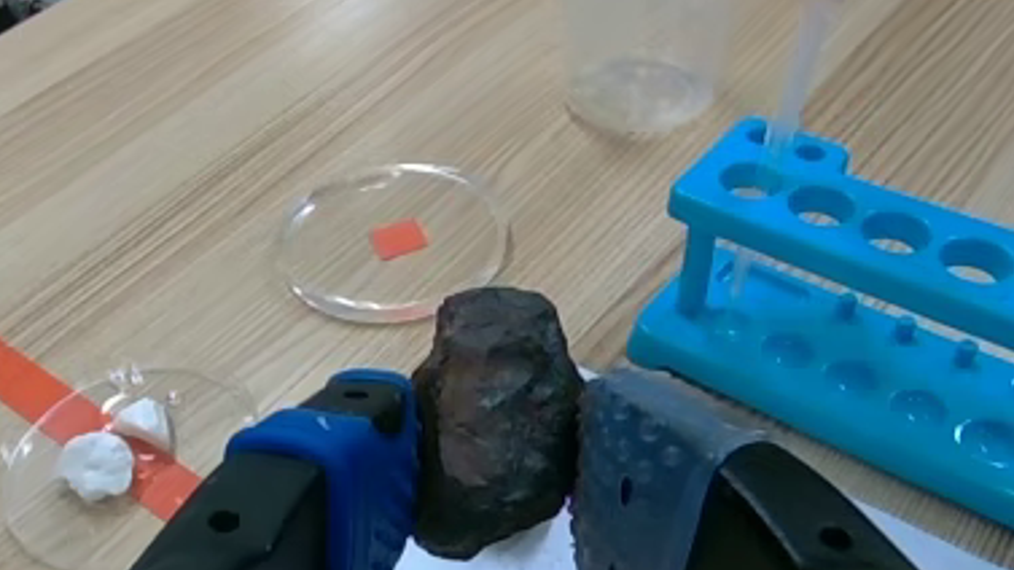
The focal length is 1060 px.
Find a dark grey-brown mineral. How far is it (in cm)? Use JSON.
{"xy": [496, 377], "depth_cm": 13.6}
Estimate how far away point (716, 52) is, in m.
0.426
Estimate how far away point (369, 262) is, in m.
0.406
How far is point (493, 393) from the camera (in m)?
0.136
